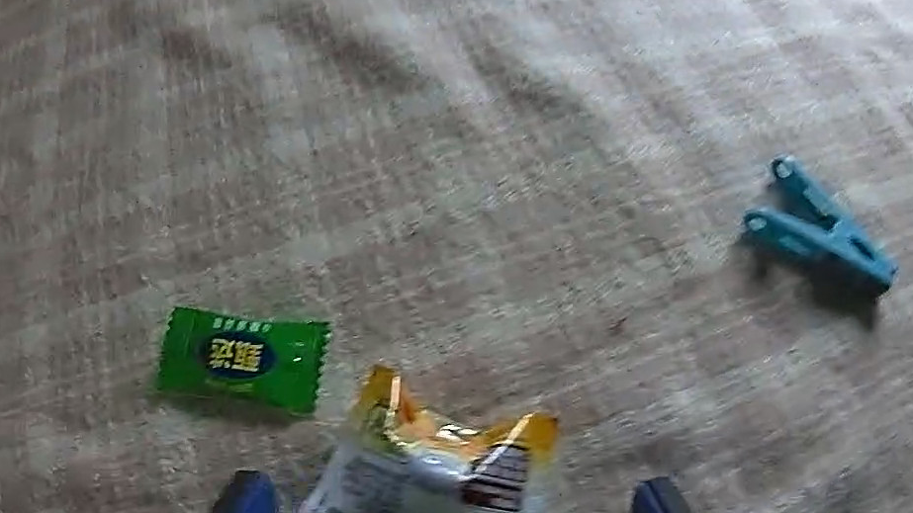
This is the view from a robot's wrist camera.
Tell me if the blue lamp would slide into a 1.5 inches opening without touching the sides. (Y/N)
no blue lamp in view
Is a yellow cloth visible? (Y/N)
N
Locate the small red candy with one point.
not in view
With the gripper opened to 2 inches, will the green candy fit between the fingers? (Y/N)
Y
